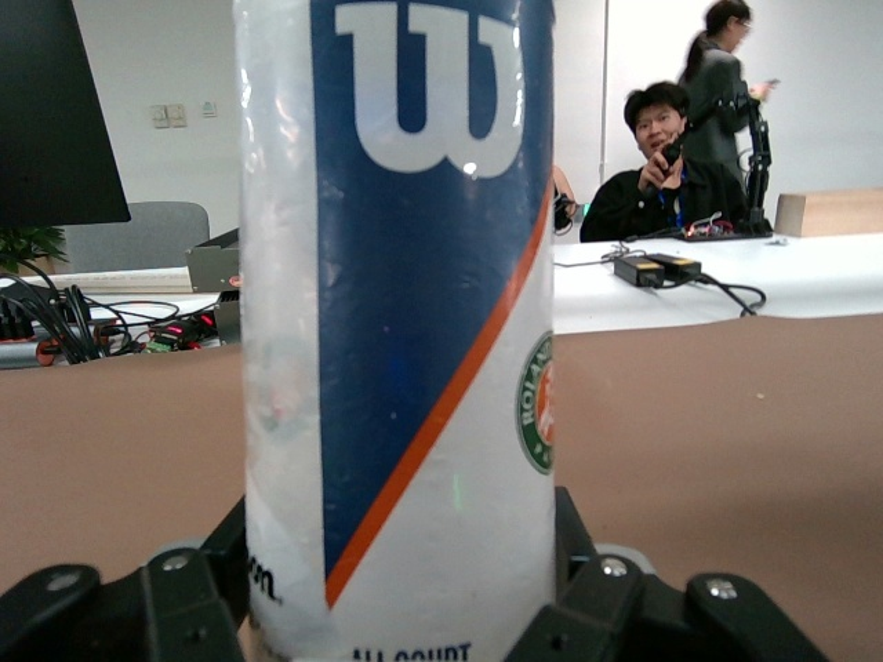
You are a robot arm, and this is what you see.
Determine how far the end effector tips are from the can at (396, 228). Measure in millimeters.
108 millimeters
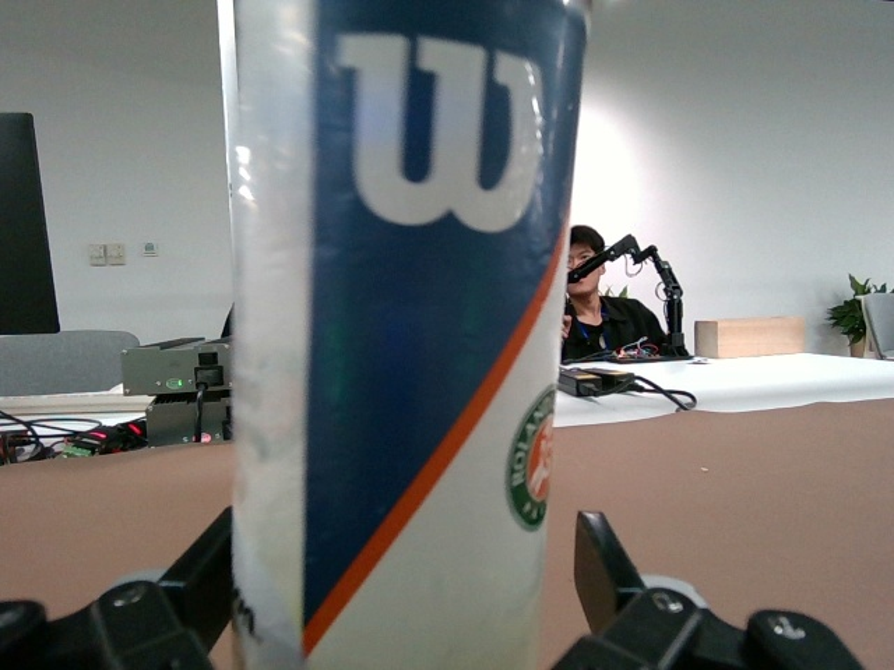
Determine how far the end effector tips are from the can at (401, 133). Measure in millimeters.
123 millimeters
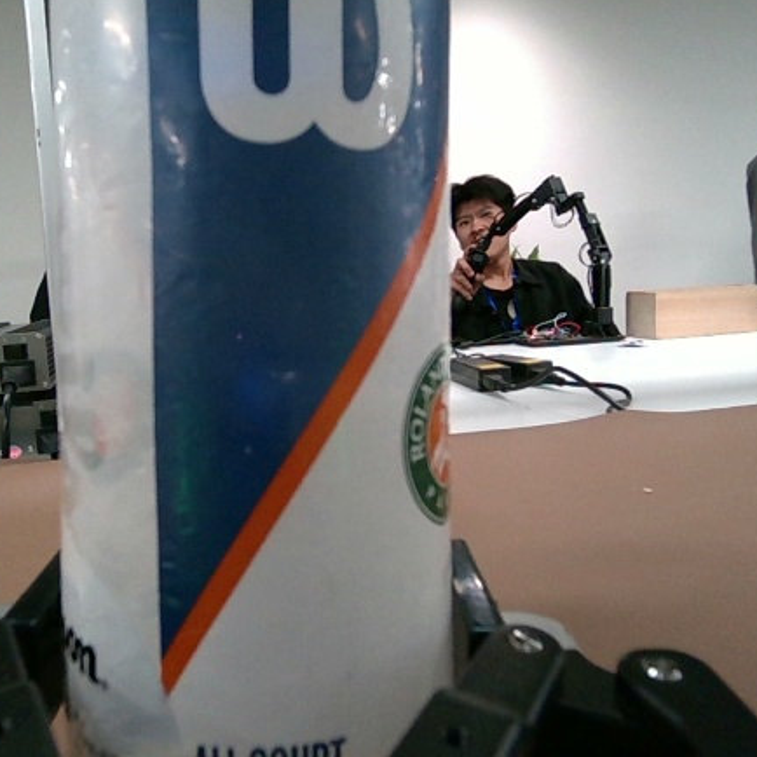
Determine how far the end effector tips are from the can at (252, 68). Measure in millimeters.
124 millimeters
